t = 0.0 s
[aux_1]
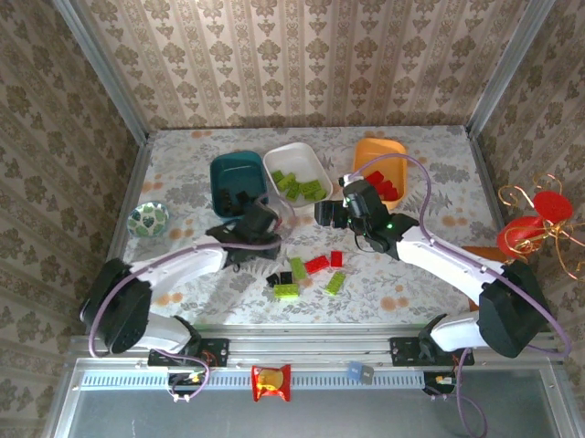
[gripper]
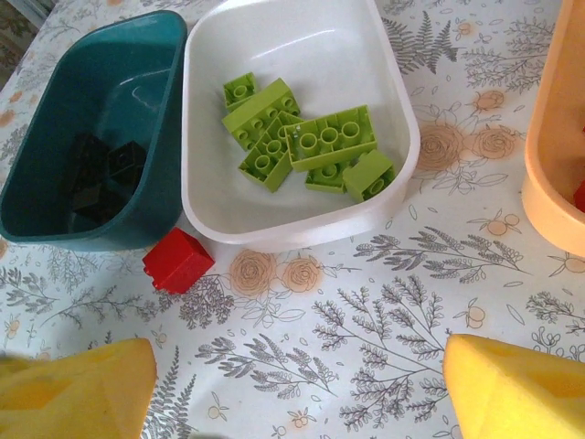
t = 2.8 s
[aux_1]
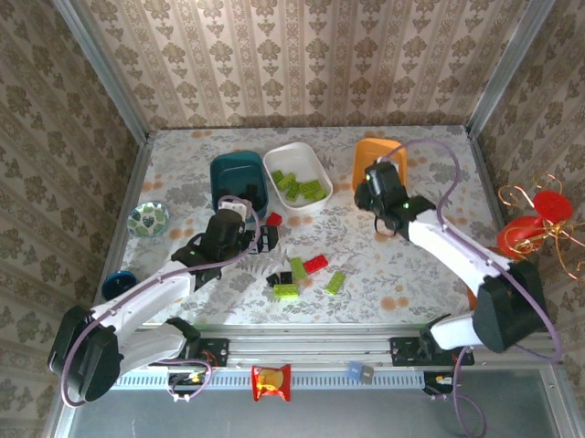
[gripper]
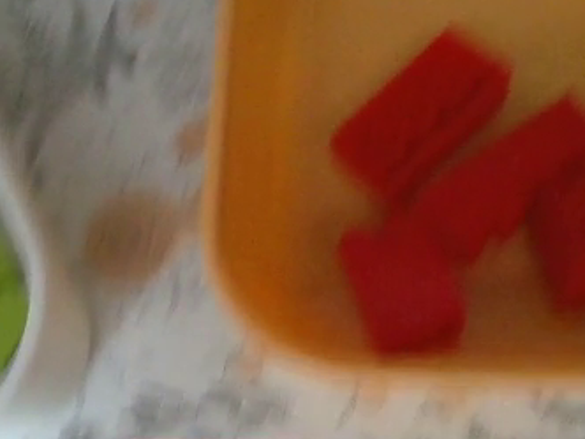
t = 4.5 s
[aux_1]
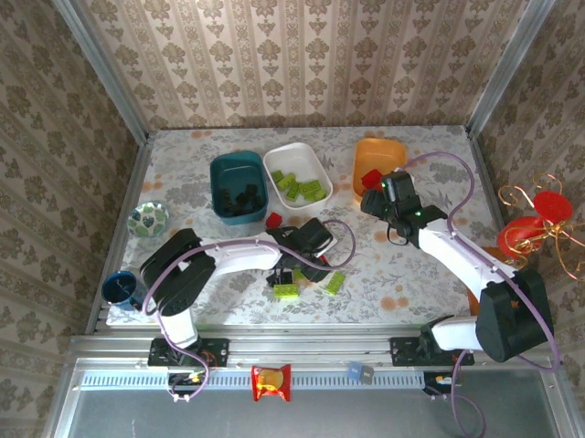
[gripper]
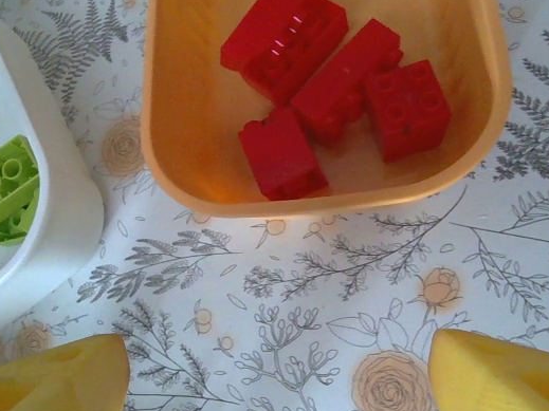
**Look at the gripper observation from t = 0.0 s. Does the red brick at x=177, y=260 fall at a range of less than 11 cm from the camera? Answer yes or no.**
No

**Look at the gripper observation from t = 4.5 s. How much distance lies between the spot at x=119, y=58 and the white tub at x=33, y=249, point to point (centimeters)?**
16.4

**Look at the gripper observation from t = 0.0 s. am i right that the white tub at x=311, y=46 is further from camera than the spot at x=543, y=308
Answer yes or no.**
Yes

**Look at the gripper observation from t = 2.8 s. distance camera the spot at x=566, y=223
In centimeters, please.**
22.4

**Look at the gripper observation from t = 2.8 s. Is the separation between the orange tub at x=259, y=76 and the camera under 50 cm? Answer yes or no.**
Yes

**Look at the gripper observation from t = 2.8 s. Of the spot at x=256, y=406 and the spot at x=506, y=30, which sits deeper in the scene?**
spot at x=506, y=30

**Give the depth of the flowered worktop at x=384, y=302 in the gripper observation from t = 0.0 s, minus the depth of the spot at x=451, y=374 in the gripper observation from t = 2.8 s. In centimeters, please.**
5.8

